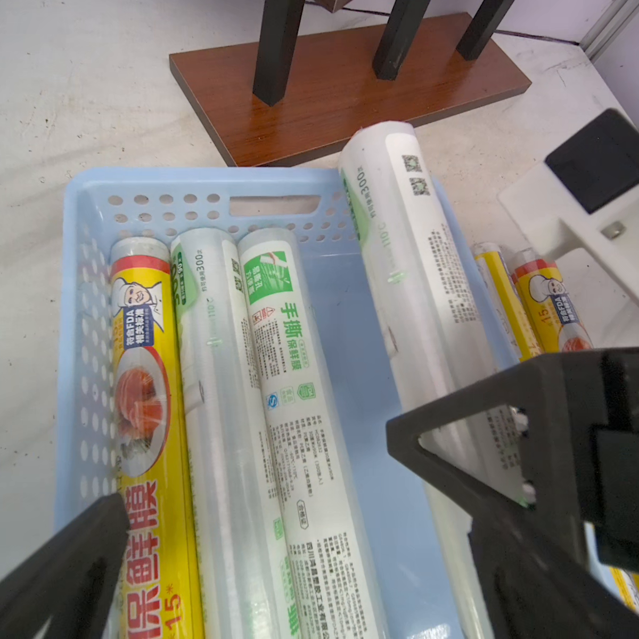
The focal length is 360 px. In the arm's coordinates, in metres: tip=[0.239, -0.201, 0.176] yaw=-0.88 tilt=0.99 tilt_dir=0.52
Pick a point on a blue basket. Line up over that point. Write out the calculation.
Blue basket: at (119, 203)
Going straight down, the gripper lands at: (253, 520)
Error right in the image ≈ -0.098 m
Error up in the image ≈ 0.163 m
Image right, in the arm's axes = (cos(yaw), sin(yaw)) = (cos(-0.88), sin(-0.88)) = (0.637, -0.771)
Image up, in the arm's axes = (-sin(yaw), cos(yaw)) = (0.771, 0.637)
Move = error right × image right + error up × image up = -0.098 × (0.637, -0.771) + 0.163 × (0.771, 0.637) = (0.063, 0.179) m
Target = tip + move = (0.239, -0.201) + (0.063, 0.179) = (0.302, -0.022) m
Distance to move = √(0.063² + 0.179²) = 0.190 m
Lined up before the move (within 0.02 m)? 0.190 ≥ 0.02, so no
